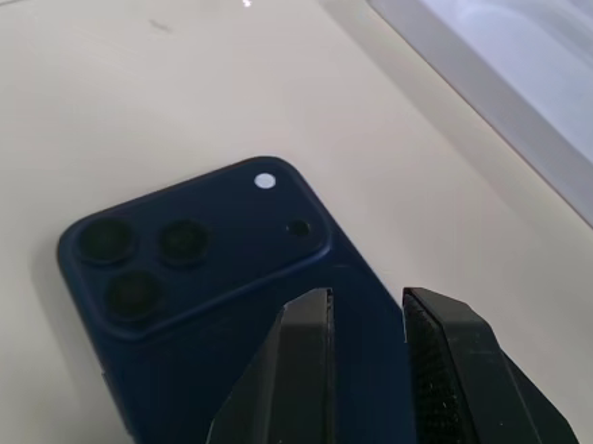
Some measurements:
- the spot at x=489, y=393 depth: 6.4 cm
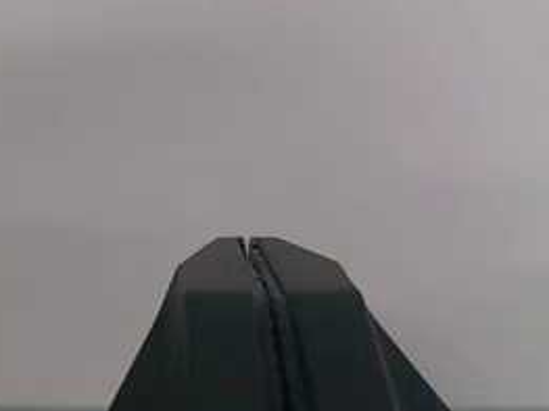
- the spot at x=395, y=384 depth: 7.0 cm
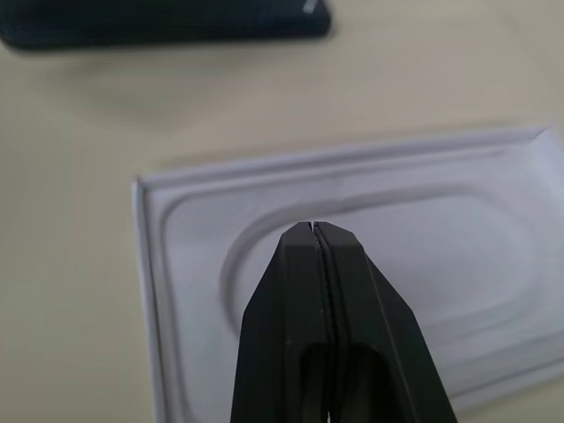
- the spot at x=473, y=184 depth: 15.8 cm
